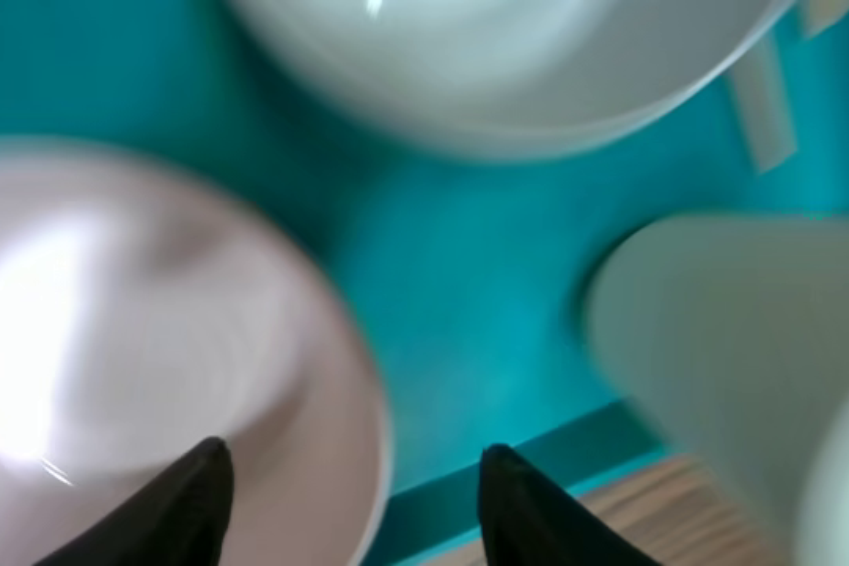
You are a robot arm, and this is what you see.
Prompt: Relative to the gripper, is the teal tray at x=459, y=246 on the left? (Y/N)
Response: N.

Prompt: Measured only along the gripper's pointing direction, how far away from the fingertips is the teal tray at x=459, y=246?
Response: 62 millimeters or so.

